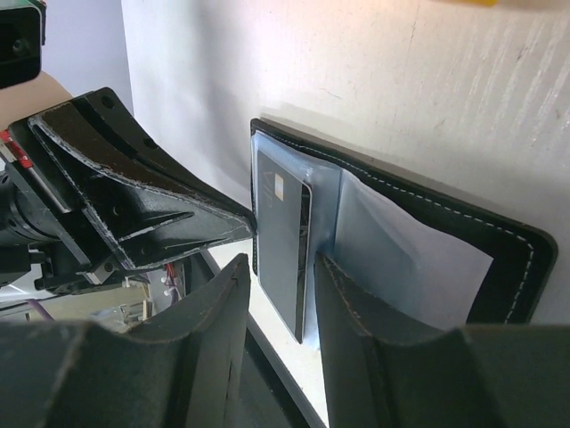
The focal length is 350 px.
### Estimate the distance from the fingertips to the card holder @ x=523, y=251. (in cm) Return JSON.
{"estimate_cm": 8.8}

